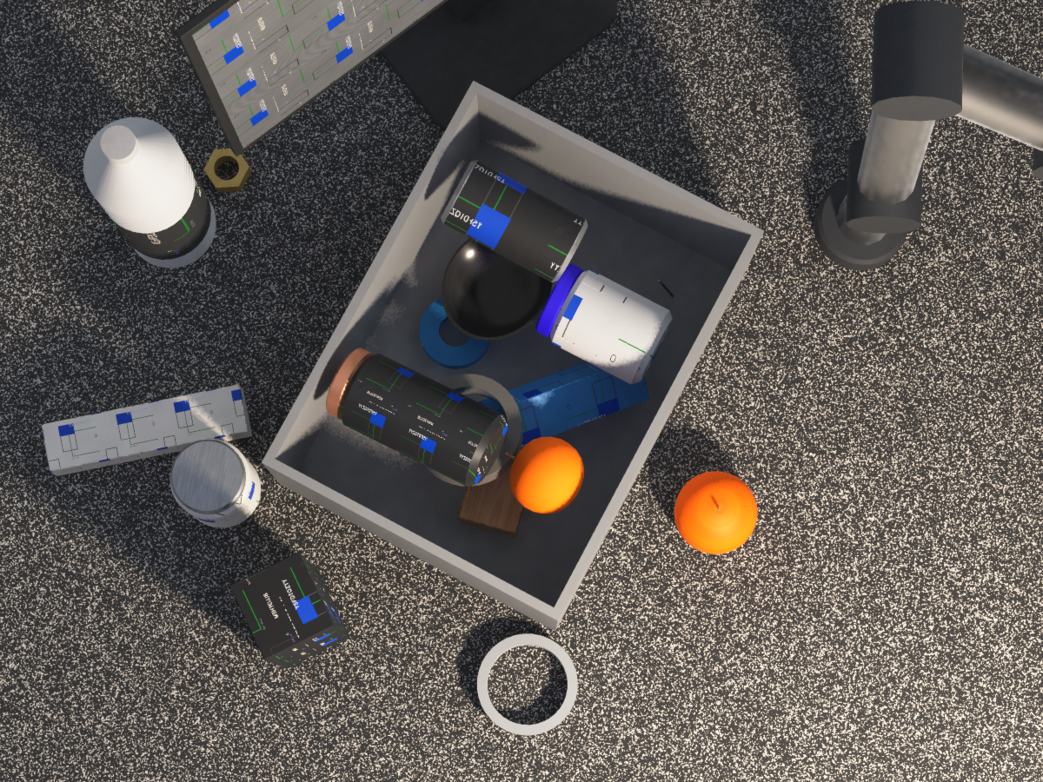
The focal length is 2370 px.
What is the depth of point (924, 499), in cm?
228.0
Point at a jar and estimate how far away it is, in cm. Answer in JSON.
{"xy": [604, 323], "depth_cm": 216.3}
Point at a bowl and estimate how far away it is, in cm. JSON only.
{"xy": [490, 293], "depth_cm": 228.4}
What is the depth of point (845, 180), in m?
2.295
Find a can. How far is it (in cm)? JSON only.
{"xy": [514, 221], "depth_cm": 213.8}
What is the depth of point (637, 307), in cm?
217.2
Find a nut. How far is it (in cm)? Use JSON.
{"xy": [230, 183], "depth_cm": 230.8}
